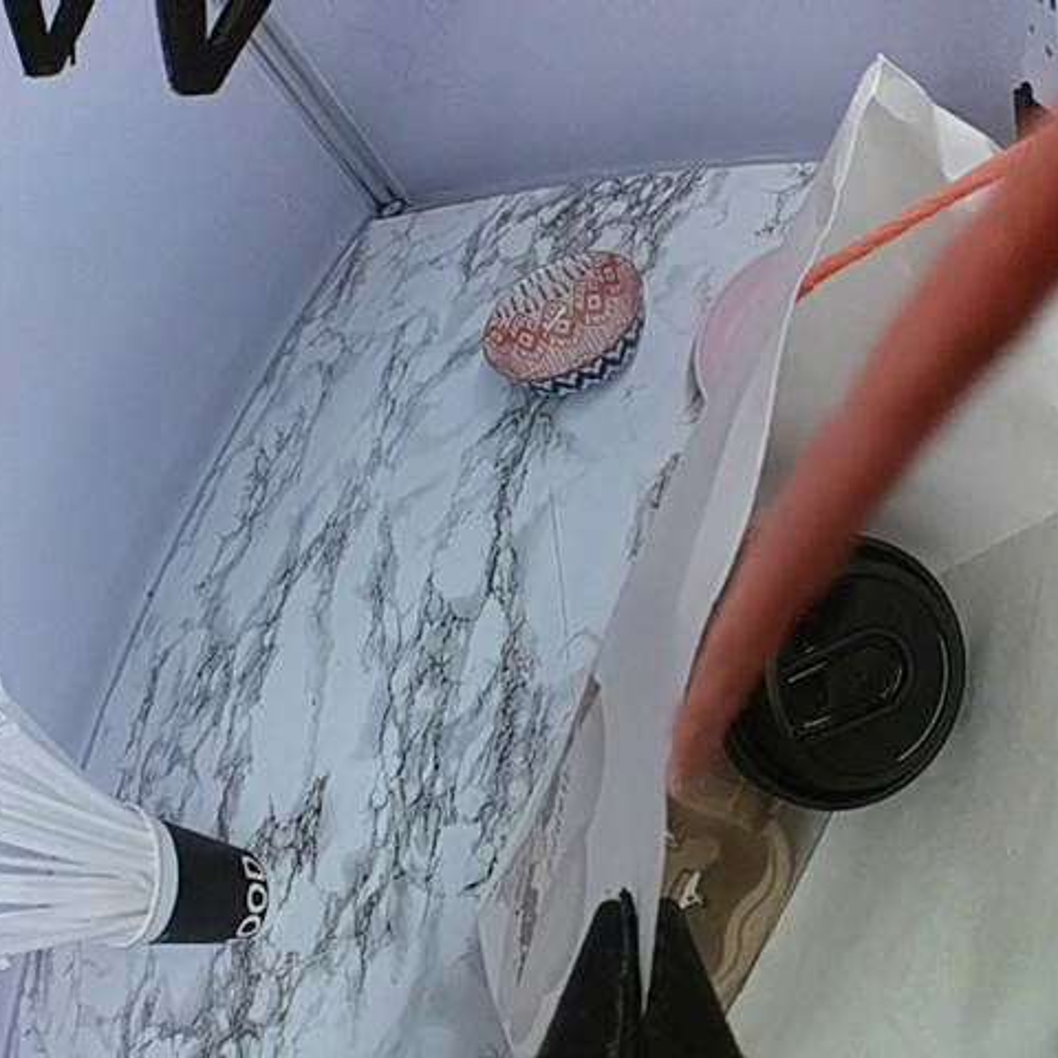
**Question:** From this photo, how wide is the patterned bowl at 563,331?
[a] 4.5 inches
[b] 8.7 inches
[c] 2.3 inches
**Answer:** a

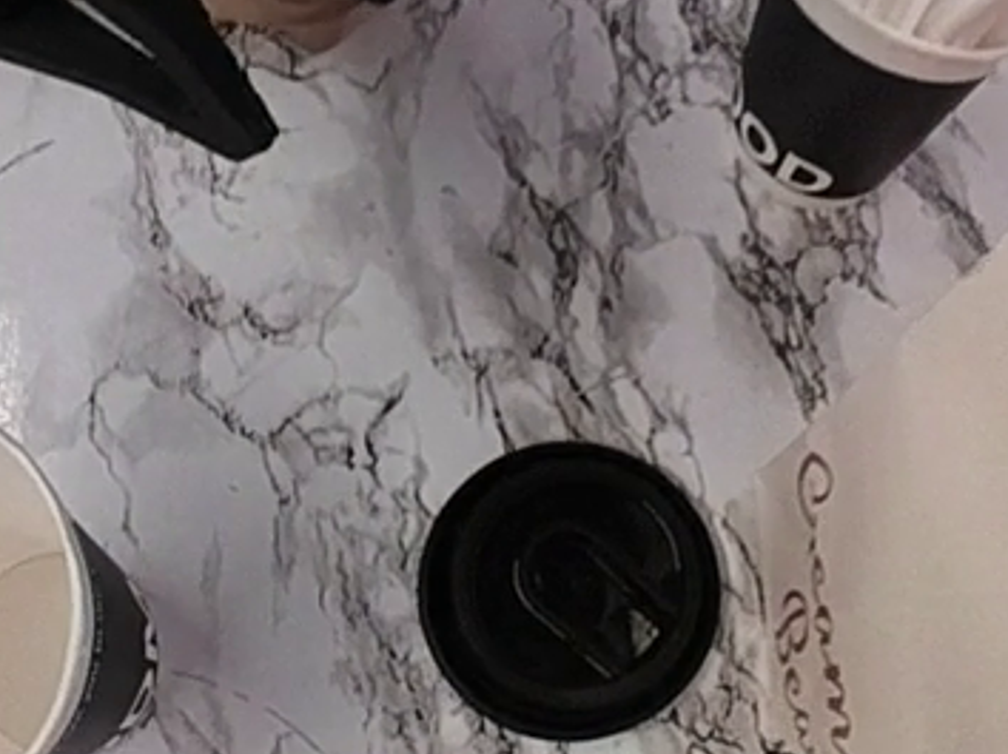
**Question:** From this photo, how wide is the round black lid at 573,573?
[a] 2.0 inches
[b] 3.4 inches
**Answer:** b

